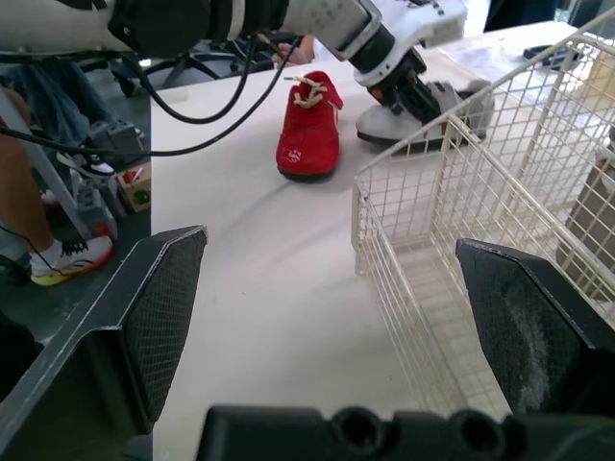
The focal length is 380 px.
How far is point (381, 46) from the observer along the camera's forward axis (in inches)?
14.32

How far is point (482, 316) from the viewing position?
86 mm

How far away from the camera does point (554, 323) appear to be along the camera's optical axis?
6.4cm

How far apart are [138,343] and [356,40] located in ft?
1.20

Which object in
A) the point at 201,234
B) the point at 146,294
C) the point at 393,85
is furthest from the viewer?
the point at 393,85

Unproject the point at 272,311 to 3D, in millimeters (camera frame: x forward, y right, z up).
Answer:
(293, -28, -63)

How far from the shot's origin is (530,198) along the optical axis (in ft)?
0.61

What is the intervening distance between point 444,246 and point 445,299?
54 mm

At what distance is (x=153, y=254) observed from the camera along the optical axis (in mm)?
73

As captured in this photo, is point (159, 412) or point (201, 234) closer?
point (159, 412)

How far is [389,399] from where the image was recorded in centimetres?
23.3

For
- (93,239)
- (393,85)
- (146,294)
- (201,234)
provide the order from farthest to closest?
(93,239) → (393,85) → (201,234) → (146,294)

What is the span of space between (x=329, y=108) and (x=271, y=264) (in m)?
0.21

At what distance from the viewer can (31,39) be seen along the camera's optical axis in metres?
0.25

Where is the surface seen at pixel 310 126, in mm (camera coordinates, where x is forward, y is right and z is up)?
(418, 4, 117)

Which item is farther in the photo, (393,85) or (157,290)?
(393,85)

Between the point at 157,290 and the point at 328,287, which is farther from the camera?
the point at 328,287

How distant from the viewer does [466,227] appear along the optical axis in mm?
321

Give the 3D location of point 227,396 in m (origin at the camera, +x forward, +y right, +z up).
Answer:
(0.249, -0.054, -0.111)

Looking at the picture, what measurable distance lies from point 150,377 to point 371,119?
15.51 inches

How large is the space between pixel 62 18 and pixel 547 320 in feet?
1.02

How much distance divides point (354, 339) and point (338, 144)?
0.765 feet

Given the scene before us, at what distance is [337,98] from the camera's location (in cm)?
46.0
